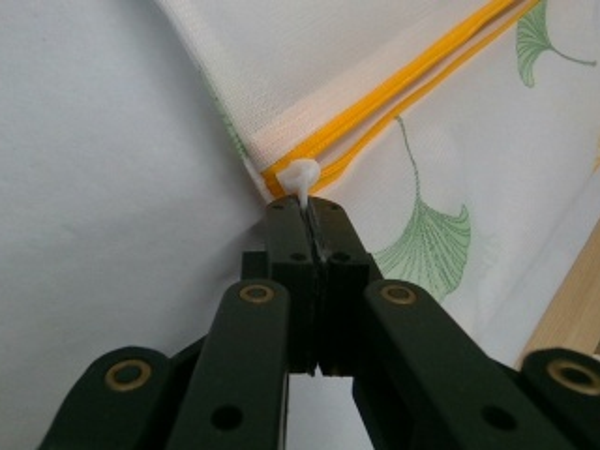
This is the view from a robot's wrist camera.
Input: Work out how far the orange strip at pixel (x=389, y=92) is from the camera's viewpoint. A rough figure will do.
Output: Roughly 17 cm.
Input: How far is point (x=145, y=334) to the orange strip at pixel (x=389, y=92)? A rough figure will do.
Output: Around 13 cm, point to point.
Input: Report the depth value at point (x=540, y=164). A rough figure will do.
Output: That's 22 cm.
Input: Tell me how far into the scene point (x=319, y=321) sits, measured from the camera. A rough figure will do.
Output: Roughly 9 cm.
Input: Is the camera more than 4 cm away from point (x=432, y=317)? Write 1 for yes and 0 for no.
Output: 1
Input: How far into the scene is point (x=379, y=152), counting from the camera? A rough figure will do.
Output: About 16 cm.
